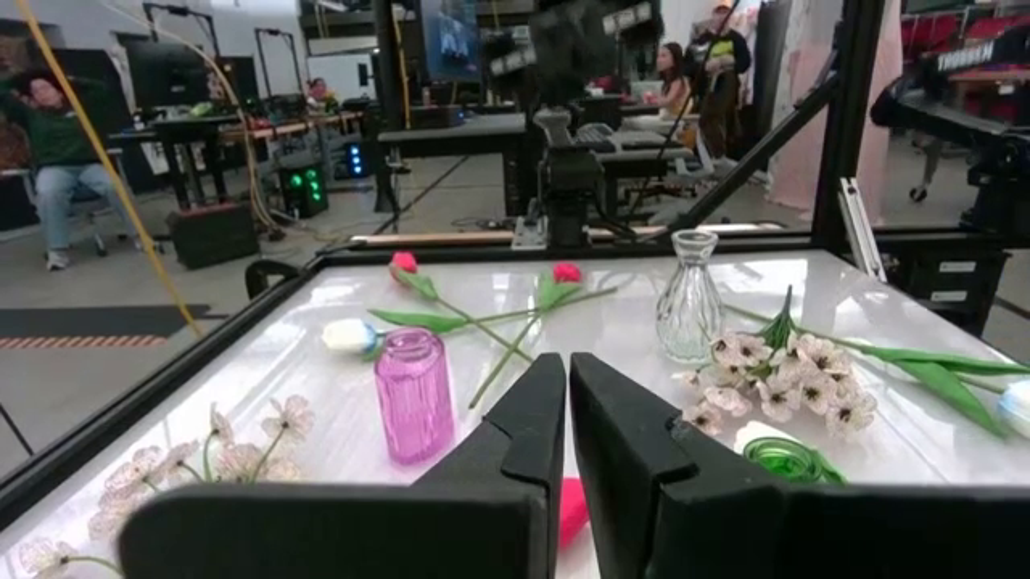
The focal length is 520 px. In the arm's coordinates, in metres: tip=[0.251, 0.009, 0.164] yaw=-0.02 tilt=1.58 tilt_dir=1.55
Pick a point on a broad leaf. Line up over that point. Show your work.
Broad leaf: pixel (942, 383)
Spot straight below the gripper: below the image
Offset right in the image ≈ 0.297 m
Offset up in the image ≈ 0.248 m
Image right, in the arm's axes = (cos(yaw), sin(yaw)) = (cos(-0.02), sin(-0.02)) = (1.000, -0.020)
Image up, in the arm's axes = (-sin(yaw), cos(yaw)) = (0.020, 1.000)
Move = offset right · image right + offset up · image up = 0.297 · (1.000, -0.020) + 0.248 · (0.020, 1.000) = (0.302, 0.242) m
Goal = tip + move = (0.251, 0.009) + (0.302, 0.242) = (0.553, 0.251) m
Distance to move = √(0.302² + 0.242²) = 0.387 m
Lined up already (within 0.02 m)? 0.387 ≥ 0.02, so no
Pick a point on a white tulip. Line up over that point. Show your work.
White tulip: pixel (348, 335)
Spot straight below the gripper: below the image
Offset right in the image ≈ -0.184 m
Offset up in the image ≈ 0.362 m
Image right, in the arm's axes = (cos(yaw), sin(yaw)) = (cos(-0.02), sin(-0.02)) = (1.000, -0.020)
Image up, in the arm's axes = (-sin(yaw), cos(yaw)) = (0.020, 1.000)
Move = offset right · image right + offset up · image up = -0.184 · (1.000, -0.020) + 0.362 · (0.020, 1.000) = (-0.177, 0.366) m
Goal = tip + move = (0.251, 0.009) + (-0.177, 0.366) = (0.074, 0.375) m
Distance to move = √((-0.177)² + 0.366²) = 0.407 m
Lined up already (within 0.02 m)? 0.407 ≥ 0.02, so no
